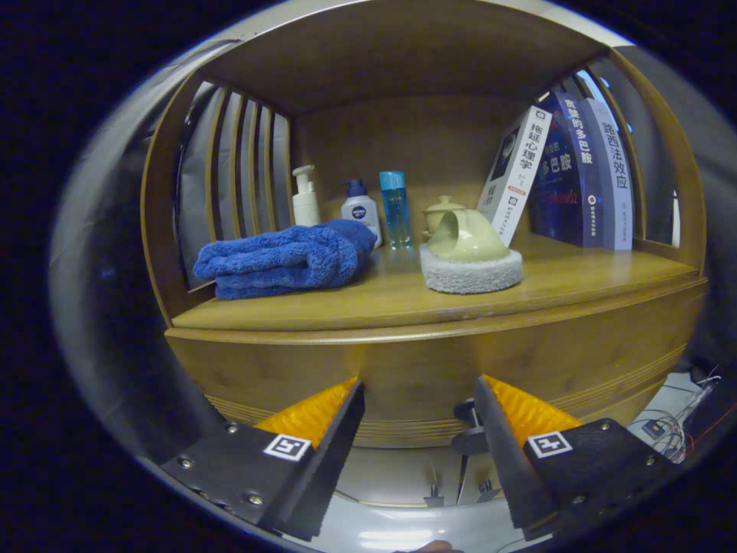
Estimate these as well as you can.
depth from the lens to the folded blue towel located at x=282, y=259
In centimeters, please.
Around 20.3 centimeters
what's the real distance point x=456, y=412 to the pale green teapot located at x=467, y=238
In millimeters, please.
Around 133 millimeters
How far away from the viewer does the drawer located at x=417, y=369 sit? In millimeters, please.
Around 133 millimeters
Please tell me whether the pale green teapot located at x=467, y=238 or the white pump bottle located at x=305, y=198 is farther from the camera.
The white pump bottle
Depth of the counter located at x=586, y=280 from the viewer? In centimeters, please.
Around 13.1 centimeters
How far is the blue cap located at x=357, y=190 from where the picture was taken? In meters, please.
Around 0.402 meters
